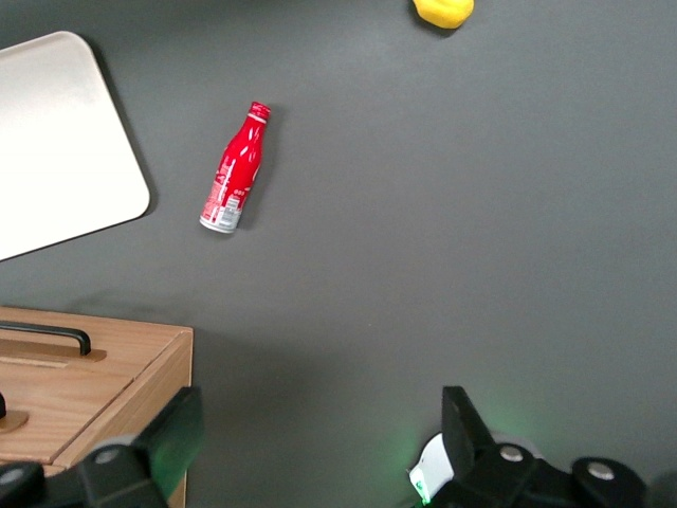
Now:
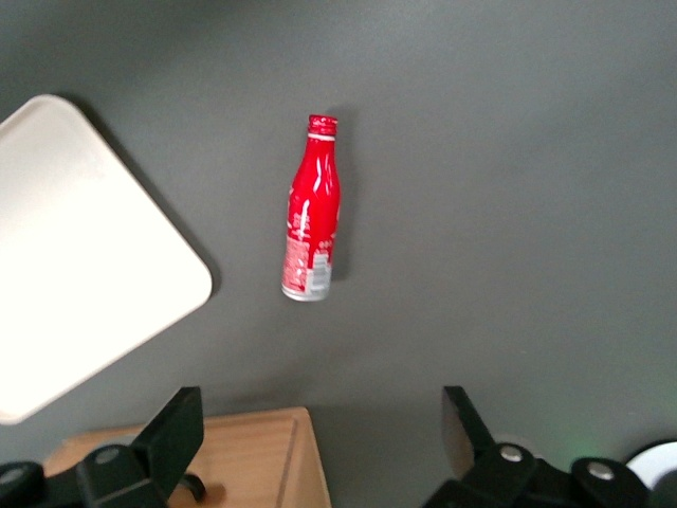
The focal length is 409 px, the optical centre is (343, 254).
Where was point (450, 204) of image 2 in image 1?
[337, 195]
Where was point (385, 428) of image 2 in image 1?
[251, 361]
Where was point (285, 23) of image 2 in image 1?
[254, 39]
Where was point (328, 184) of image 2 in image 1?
[252, 152]
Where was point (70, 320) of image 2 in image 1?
[25, 202]
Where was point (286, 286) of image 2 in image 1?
[202, 216]
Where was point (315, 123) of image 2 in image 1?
[254, 107]
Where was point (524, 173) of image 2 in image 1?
[392, 187]
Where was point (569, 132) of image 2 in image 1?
[427, 168]
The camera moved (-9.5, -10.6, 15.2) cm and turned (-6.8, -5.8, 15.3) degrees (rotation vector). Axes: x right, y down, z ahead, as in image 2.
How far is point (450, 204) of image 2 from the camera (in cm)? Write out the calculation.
Match in image 1: (337, 195)
Lens distortion: small
Corrected for the turn = (337, 195) rotated by (6.8, 5.8, -15.3) degrees = (356, 143)
Shift in x = 356 − 450 = -94 px
Pixels from centre = 356 − 343 = 13 px
Depth = (focal length × move right − pixels from centre × move ahead) ÷ shift = (409 × (-9.5) − 13 × 15.2) ÷ (-94) = (-3885.5 − 197.6) ÷ (-94) = -4083.1 ÷ (-94) = 43.4 cm
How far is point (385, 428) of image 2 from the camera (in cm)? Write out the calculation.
Match in image 1: (251, 361)
Lens distortion: small
Corrected for the turn = (251, 361) rotated by (6.8, 5.8, -15.3) degrees = (319, 324)
Shift in y = 324 − 428 = -104 px
Pixels from centre = 324 − 254 = 70 px
Depth = (focal length × move down − pixels from centre × move ahead) ÷ shift = (409 × (-10.6) − 70 × 15.2) ÷ (-104) = (-4335.4 − 1064) ÷ (-104) = -5399.4 ÷ (-104) = 51.9 cm
